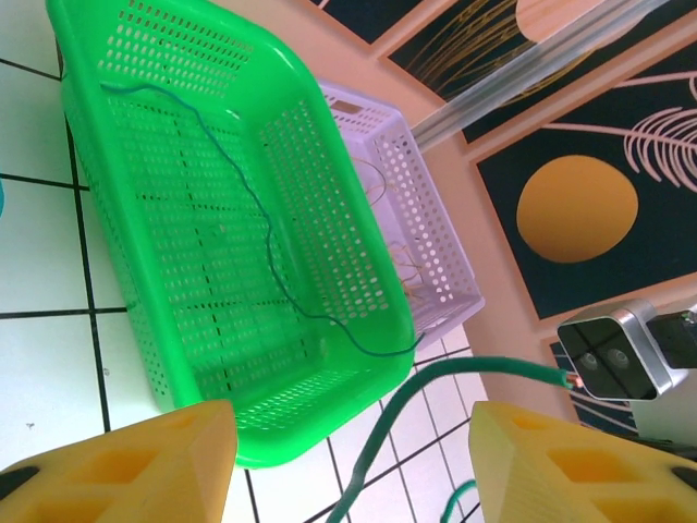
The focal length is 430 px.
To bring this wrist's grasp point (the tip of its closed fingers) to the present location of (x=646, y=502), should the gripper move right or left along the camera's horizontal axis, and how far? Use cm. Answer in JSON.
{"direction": "right", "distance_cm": 3.9}

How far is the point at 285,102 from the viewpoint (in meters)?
0.475

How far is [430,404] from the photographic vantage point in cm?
58.3

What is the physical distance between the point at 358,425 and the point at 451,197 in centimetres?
51.7

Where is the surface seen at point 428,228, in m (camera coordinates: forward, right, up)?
(0.684, 0.130, 0.057)

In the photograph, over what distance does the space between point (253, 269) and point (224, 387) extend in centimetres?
12.1

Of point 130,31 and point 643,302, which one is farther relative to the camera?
point 130,31

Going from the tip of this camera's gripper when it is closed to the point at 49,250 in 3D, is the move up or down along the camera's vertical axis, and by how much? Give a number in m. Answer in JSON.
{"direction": "up", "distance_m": 0.044}

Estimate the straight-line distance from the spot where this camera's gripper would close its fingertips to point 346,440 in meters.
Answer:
0.378

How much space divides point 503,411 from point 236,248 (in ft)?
1.209

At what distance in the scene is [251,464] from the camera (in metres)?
0.247

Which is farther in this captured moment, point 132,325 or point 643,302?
point 132,325

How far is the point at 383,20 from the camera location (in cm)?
57.2

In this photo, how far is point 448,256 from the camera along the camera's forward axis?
670mm

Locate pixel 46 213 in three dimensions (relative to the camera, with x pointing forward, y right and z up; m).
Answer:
(0.305, -0.215, 0.036)

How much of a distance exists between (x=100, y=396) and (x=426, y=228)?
515 mm

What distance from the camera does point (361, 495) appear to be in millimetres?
427

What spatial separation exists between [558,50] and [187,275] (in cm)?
69.5

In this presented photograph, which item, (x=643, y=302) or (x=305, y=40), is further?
(x=305, y=40)

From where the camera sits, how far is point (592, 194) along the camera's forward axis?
2.267 ft

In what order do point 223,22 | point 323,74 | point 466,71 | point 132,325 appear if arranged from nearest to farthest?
point 132,325
point 223,22
point 323,74
point 466,71

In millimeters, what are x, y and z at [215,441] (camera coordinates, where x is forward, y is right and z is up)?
(82, -25, -34)

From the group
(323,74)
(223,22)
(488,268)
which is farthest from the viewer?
(488,268)

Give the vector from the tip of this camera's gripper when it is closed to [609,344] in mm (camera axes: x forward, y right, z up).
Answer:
(106, 122, -4)

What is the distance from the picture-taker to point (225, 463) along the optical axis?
0.089 meters

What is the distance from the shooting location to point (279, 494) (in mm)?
360

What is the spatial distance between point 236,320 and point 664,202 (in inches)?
25.06
